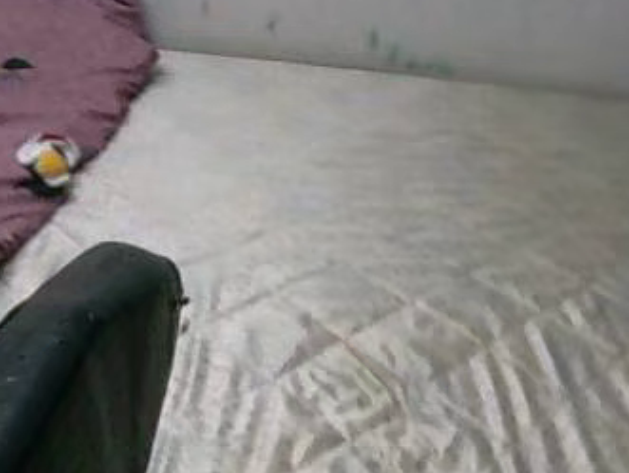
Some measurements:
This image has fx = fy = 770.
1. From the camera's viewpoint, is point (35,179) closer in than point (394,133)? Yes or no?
Yes.
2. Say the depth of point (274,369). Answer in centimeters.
69.5 cm.
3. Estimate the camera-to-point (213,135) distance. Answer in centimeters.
110.4 cm.
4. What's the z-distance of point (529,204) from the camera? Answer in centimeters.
100.8 cm.
